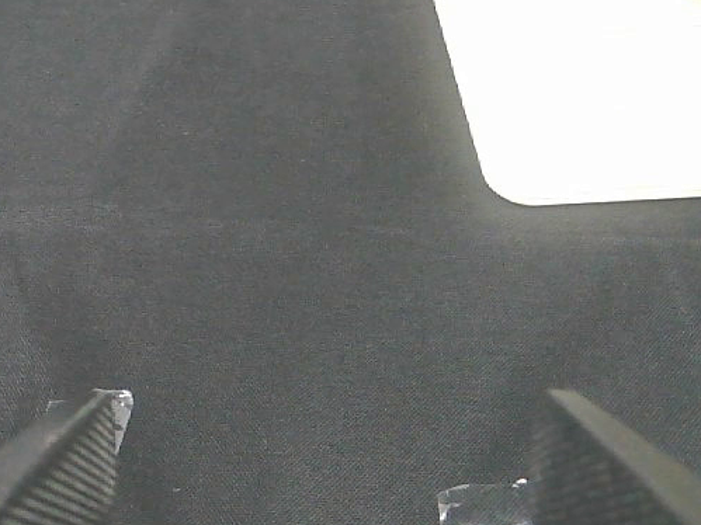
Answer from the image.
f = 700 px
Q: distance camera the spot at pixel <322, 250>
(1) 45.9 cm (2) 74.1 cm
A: 1
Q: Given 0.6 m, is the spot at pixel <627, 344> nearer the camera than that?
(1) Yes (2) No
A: 1
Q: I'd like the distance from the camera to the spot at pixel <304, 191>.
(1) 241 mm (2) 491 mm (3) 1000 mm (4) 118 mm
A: 2
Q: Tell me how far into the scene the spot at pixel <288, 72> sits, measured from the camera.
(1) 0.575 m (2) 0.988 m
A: 1
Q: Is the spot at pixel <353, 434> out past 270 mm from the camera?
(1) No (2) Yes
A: 2
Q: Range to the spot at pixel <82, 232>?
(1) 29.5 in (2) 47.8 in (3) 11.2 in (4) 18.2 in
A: 4
